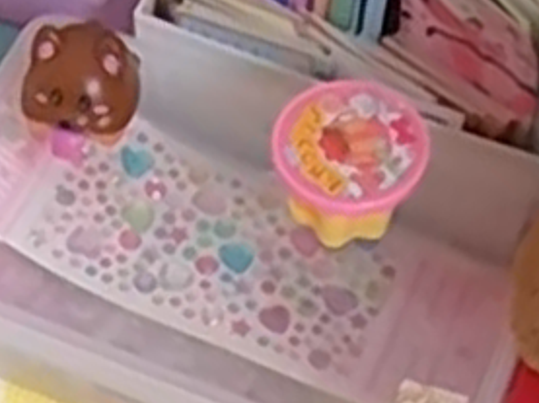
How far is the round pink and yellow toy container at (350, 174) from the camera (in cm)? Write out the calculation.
Edge pixels: (344, 79), (344, 246)
Real size ≈ 7.4 cm
Apparent size = 246 − 79 = 167 px
Focal length ≈ 1300 px
Distance = focal length × real size ÷ apparent size = 1300 × 7.4 ÷ 167 = 57.6 cm
